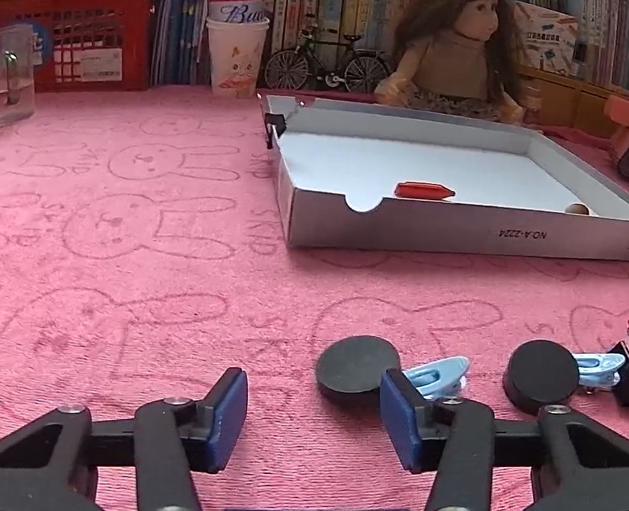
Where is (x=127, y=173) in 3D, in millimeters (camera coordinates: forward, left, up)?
(339, 139, 61)

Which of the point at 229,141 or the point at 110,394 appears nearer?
the point at 110,394

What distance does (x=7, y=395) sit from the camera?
0.510 feet

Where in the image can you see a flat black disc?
[358,369]

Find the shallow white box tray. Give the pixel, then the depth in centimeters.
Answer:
(476, 243), 28.6 centimeters

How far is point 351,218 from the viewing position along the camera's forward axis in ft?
0.867

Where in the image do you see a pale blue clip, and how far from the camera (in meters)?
(433, 375), 0.183 meters

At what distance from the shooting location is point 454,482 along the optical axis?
0.226 feet

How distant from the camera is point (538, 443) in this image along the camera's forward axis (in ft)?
0.288

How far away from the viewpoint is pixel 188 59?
59.2 cm

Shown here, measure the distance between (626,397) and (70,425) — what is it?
22.4cm

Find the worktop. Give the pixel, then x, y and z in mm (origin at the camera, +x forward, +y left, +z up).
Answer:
(93, 243), at (253, 124, 7)

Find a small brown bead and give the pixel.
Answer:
(576,208)

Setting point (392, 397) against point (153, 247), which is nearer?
point (392, 397)

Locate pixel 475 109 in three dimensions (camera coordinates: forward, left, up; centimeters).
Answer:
(56.7, -20.2, 18.4)

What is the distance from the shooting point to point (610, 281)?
0.291 metres

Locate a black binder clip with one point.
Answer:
(626,381)

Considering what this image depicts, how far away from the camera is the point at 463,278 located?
268 millimetres

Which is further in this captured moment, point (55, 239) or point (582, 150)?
point (582, 150)

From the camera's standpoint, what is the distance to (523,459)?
0.093m

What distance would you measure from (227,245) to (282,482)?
0.151 metres

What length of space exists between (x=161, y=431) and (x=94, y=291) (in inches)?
6.05

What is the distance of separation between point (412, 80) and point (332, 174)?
281 mm
